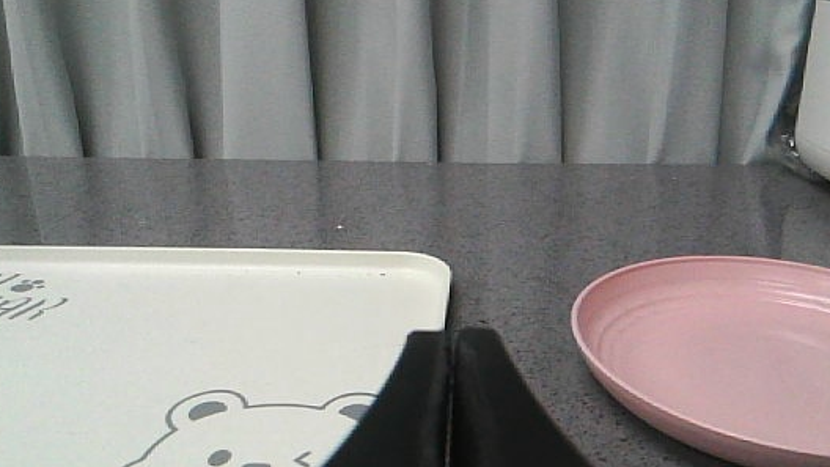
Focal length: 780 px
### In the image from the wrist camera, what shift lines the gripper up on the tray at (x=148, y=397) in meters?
left 0.142m, then down 0.152m

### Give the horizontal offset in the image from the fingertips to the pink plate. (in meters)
right 0.167m

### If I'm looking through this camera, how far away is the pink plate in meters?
0.388m

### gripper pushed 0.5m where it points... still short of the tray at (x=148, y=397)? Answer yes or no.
no

